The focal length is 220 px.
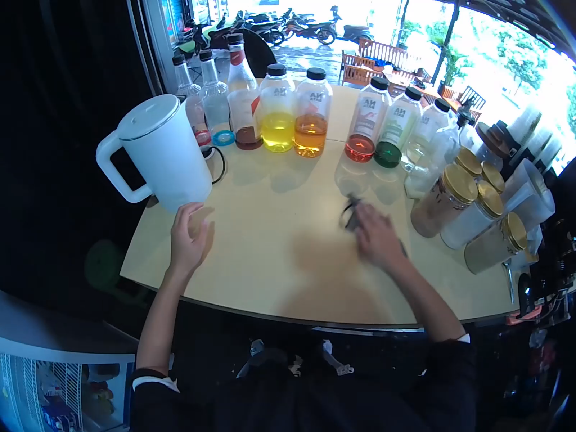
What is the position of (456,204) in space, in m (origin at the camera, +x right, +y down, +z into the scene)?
(0.327, -0.025, 0.337)

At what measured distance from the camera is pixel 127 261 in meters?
0.399

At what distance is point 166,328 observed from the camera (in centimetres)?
30.7

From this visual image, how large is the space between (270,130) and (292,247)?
1.058 ft

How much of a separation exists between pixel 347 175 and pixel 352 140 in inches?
4.57

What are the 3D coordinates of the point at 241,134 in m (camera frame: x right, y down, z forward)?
(-0.123, -0.221, 0.560)

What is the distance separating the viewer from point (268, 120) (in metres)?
0.536

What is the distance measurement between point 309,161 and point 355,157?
13.0 centimetres

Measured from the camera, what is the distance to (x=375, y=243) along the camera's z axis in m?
0.404

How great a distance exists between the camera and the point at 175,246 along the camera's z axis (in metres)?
0.367

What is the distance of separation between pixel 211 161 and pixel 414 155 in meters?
0.554

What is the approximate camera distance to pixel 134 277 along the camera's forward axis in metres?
0.381

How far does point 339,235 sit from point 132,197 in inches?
17.73

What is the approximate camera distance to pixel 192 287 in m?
0.388

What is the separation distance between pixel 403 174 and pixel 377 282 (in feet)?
1.077

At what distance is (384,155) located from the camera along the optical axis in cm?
56.5

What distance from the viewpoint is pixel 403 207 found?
0.498 meters

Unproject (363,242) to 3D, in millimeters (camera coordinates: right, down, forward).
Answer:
(153, 52, 427)
